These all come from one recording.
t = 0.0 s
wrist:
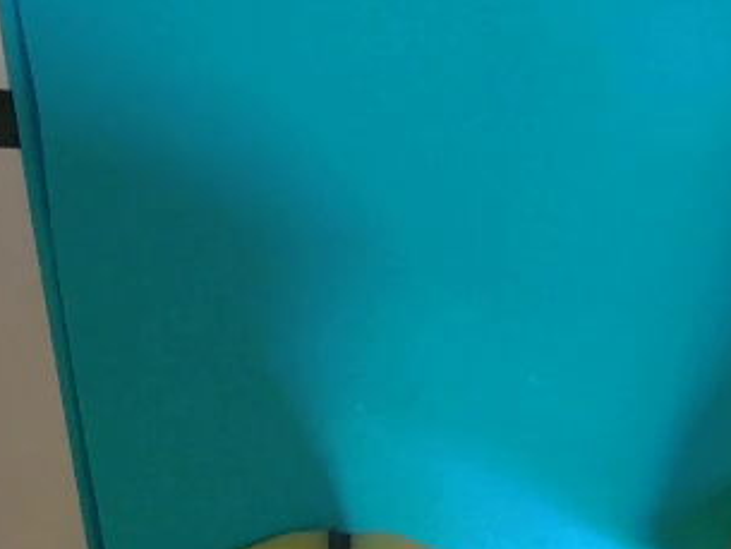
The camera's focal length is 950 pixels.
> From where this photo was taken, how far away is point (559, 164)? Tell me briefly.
Depth: 4.0 inches.
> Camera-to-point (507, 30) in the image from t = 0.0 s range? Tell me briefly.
Approximately 3.7 inches.
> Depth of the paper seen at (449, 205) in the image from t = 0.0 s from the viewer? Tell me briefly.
Looks like 3.7 inches.
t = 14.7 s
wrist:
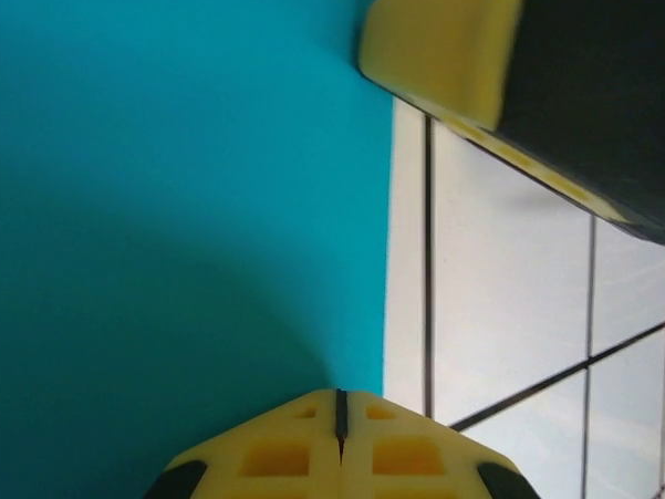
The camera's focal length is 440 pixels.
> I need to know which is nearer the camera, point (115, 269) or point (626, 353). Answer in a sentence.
That would be point (115, 269).
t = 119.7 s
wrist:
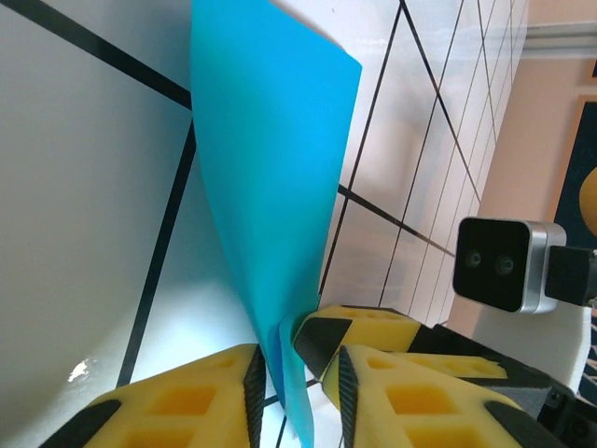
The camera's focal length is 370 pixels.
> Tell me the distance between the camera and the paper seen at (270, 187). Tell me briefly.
Looks like 4.6 inches.
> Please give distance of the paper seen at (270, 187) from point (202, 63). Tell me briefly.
1.7 inches or so.
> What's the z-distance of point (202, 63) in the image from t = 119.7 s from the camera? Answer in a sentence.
It's about 3.5 inches away.
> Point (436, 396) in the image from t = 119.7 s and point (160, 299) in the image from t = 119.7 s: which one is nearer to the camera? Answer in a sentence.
Point (436, 396) in the image from t = 119.7 s is the nearer one.
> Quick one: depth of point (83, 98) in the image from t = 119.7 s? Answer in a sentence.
Point (83, 98) in the image from t = 119.7 s sits about 2.8 inches away.
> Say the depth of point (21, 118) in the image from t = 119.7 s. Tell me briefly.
Somewhere near 2.5 inches.
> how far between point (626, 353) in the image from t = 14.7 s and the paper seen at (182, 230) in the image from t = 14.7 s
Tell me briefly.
Just about 8.6 inches.
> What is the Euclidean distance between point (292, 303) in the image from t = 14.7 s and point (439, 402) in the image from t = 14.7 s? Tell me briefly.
Estimated: 2.4 inches.
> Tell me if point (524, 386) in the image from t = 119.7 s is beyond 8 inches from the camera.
no
